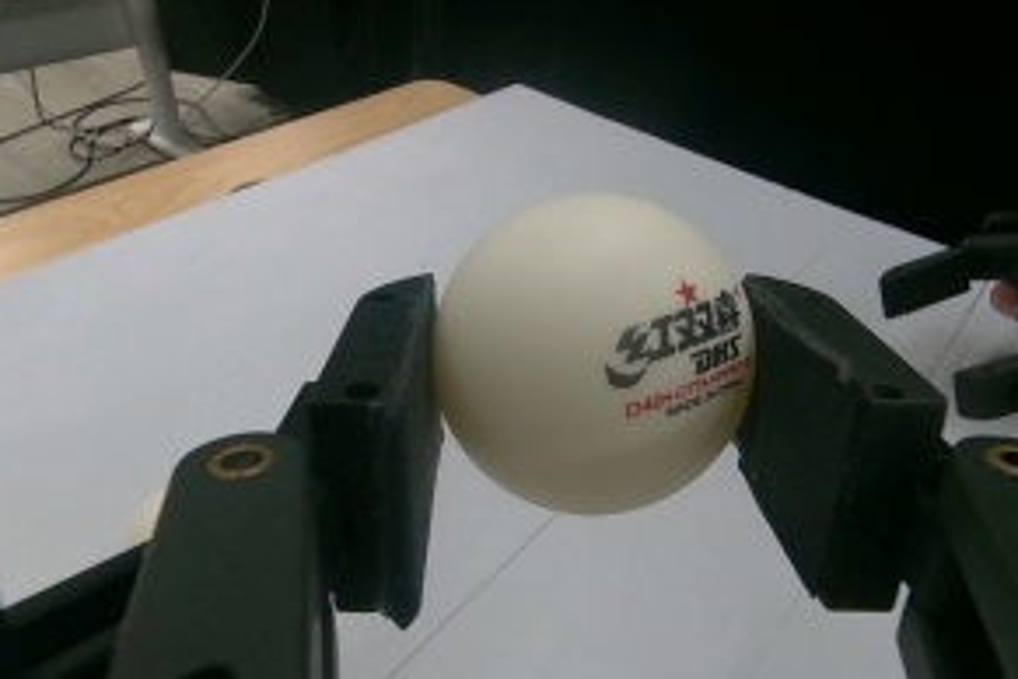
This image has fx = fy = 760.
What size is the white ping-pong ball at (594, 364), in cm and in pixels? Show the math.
Physical size ≈ 4.4 cm
Edge pixels: (594, 194), (594, 512)
Apparent size = 512 - 194 = 318 px
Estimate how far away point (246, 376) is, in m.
0.34
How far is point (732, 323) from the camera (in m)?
0.10
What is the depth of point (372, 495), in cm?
8.3
